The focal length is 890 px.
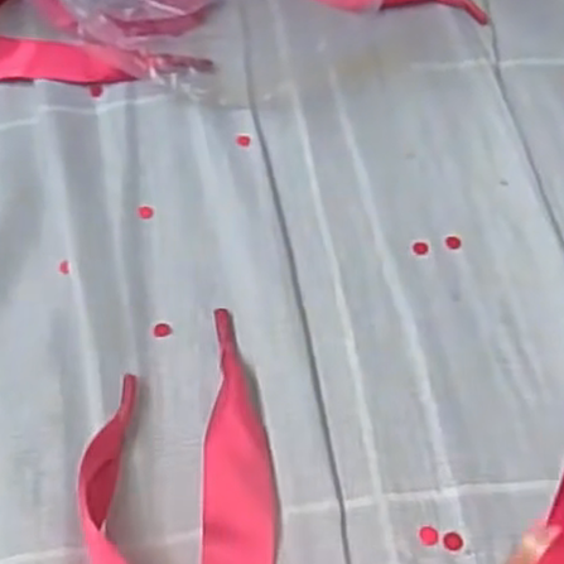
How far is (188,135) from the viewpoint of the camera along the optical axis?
0.33 meters

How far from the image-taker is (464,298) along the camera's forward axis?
0.30m

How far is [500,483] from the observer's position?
261mm

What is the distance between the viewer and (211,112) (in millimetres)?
332

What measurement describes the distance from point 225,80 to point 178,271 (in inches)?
3.55

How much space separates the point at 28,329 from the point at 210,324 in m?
0.06

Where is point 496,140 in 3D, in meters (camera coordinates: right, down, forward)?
(0.076, -0.051, 0.331)

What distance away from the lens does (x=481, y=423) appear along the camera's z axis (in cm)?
27.1

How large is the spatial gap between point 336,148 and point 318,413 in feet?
0.35

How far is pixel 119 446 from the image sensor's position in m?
0.25

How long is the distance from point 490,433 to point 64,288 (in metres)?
0.14

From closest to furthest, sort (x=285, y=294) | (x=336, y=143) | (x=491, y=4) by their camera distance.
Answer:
1. (x=285, y=294)
2. (x=336, y=143)
3. (x=491, y=4)

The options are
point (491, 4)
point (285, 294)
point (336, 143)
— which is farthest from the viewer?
point (491, 4)

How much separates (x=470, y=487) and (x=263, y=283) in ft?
0.29

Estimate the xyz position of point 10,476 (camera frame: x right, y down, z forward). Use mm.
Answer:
(-80, 57, 253)

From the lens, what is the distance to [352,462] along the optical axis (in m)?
0.26

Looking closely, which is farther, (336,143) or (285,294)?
(336,143)

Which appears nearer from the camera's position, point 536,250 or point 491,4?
point 536,250

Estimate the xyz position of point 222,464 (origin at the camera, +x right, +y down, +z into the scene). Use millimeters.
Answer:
(-17, 52, 251)

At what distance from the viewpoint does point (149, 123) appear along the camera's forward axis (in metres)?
0.33

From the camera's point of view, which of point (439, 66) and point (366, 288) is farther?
point (439, 66)

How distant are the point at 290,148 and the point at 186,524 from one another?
5.64 inches

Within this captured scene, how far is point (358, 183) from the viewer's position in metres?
0.32
